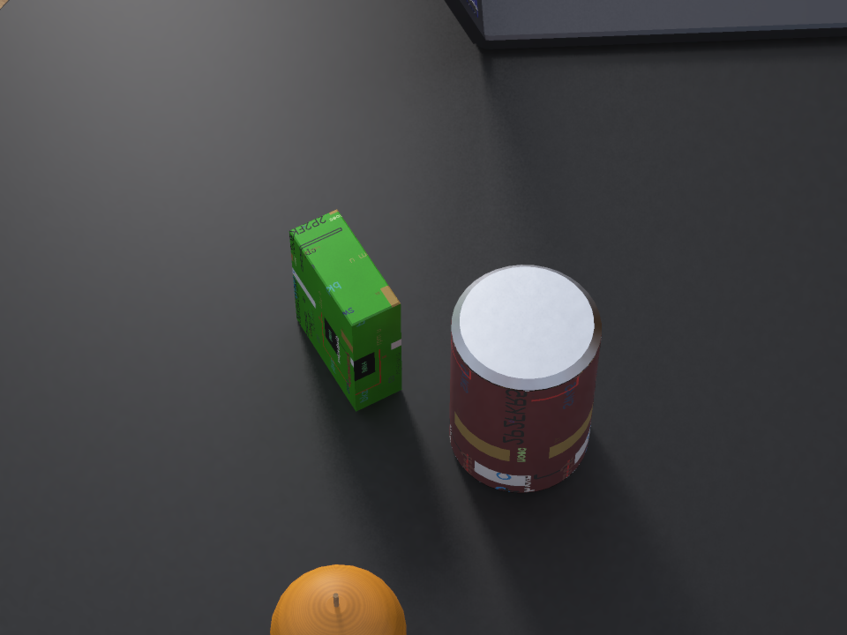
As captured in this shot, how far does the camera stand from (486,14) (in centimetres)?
131.8

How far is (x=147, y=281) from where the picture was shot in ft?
4.020

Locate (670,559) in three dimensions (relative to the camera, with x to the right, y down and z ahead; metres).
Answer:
(0.126, 0.124, 1.129)

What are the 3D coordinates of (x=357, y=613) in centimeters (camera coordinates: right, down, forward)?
(-3.1, 14.1, 104.7)

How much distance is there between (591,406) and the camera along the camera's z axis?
1.121m

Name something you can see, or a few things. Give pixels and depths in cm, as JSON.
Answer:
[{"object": "can", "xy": [522, 377], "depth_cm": 106.1}]

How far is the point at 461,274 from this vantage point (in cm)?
122.8

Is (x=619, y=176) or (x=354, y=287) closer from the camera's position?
(x=354, y=287)

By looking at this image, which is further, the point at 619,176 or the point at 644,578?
the point at 619,176

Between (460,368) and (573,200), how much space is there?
0.210 metres

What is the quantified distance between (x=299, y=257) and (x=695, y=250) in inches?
9.29

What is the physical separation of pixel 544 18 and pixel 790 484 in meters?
0.334

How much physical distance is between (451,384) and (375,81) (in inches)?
10.25

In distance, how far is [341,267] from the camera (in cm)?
112.8

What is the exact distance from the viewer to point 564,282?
109.1 cm

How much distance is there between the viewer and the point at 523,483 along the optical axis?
1138 mm

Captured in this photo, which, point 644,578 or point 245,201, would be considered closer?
point 644,578

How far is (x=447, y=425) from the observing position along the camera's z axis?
1.174m
